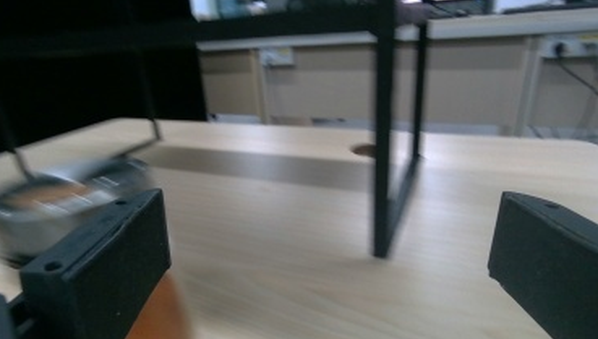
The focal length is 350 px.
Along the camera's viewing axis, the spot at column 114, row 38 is 27.2 cm out.
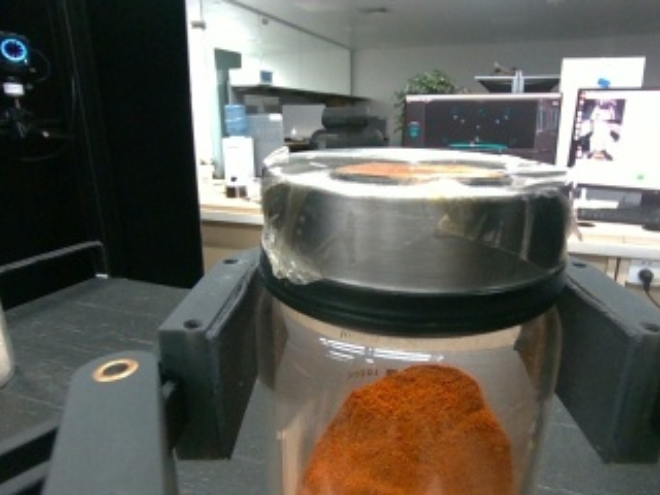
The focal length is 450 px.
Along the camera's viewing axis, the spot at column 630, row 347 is 6.7 cm out.
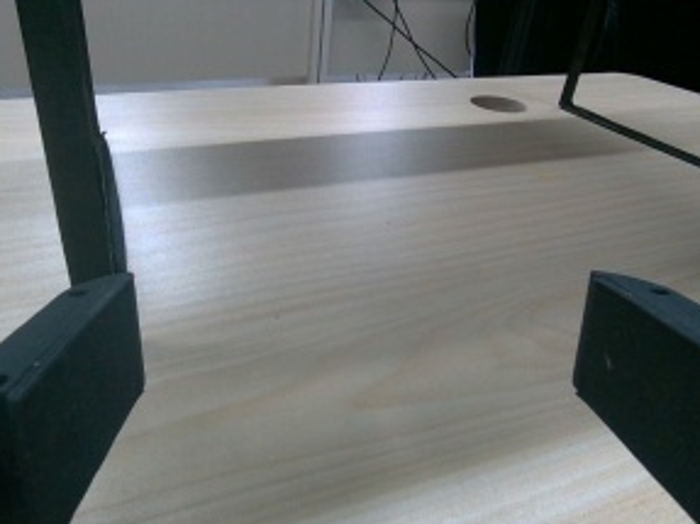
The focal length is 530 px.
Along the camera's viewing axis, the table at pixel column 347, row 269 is 28.5 cm out.
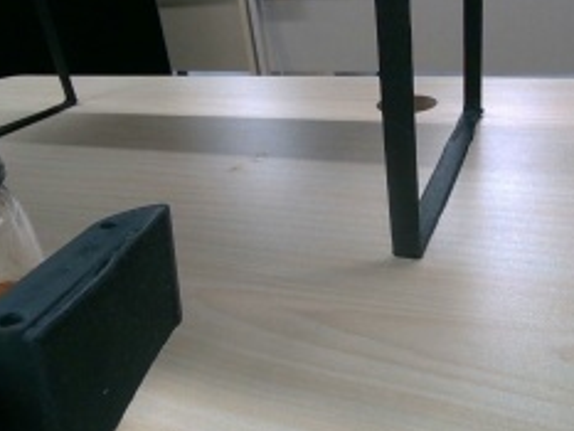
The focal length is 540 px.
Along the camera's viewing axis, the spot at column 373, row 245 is 28.5 cm out.
